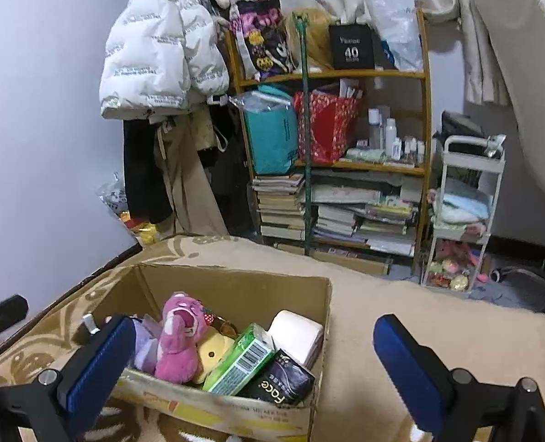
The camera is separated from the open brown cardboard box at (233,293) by 315 millimetres.
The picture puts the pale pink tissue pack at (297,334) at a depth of 268 millimetres.
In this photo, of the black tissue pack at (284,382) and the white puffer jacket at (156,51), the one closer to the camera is the black tissue pack.
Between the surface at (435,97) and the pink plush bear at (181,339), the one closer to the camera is the pink plush bear at (181,339).
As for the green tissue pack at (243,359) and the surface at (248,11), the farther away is the surface at (248,11).
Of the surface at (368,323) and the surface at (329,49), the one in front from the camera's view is the surface at (368,323).
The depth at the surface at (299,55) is 883 millimetres.
